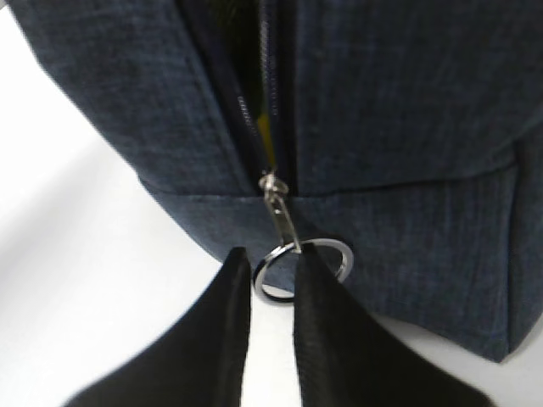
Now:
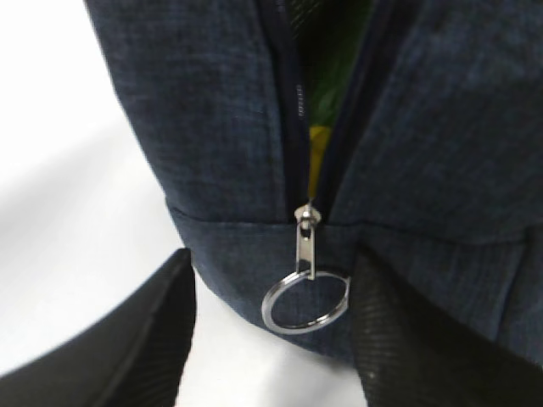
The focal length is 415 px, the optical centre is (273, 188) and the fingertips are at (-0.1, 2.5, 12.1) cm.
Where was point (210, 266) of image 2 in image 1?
[202, 237]
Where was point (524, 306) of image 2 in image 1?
[529, 227]
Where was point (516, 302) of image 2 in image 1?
[521, 226]
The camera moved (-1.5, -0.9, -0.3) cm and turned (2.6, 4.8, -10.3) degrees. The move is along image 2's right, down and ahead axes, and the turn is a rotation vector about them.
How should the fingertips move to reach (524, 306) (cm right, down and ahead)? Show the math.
Same point in image 1: (529, 227)
Lens distortion: small
Corrected for the turn = (529, 227) rotated by (-2.6, -4.8, 10.3) degrees = (473, 284)
Disparity in x = 473 - 524 = -51 px
Pixels from centre = 473 - 273 = 200 px
Depth = (focal length * move right - pixels from centre * move ahead) / disparity = (415 * (-1.5) - 200 * (-0.3)) / (-51) = (-622.5 - (-60)) / (-51) = -562.5 / (-51) = 11.0 cm
Right of the camera = (x - centre x) * depth / focal length = (524 - 273) * 11.0 / 415 = 6.7 cm
Down from the camera = (y - centre y) * depth / focal length = (306 - 188) * 11.0 / 415 = 3.1 cm
Offset = (right, down, depth) - fingertips = (6.7, 3.1, 11.0) - (-0.1, 2.5, 12.1) = (6.8, 0.6, -1.1) cm
Between the fingers? no
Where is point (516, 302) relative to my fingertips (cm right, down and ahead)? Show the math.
Same point in image 1: (521, 226)
Lens distortion: small
Corrected for the turn = (521, 226) rotated by (-2.6, -4.8, 10.3) degrees = (466, 282)
Disparity in x = 466 - 516 = -50 px
Pixels from centre = 466 - 273 = 193 px
Depth = (focal length * move right - pixels from centre * move ahead) / disparity = (415 * (-1.5) - 193 * (-0.3)) / (-50) = (-622.5 - (-57.9)) / (-50) = -564.6 / (-50) = 11.3 cm
Right of the camera = (x - centre x) * depth / focal length = (516 - 273) * 11.3 / 415 = 6.6 cm
Down from the camera = (y - centre y) * depth / focal length = (302 - 188) * 11.3 / 415 = 3.1 cm
Offset = (right, down, depth) - fingertips = (6.6, 3.1, 11.3) - (-0.1, 2.5, 12.1) = (6.7, 0.6, -0.8) cm
Between the fingers? no
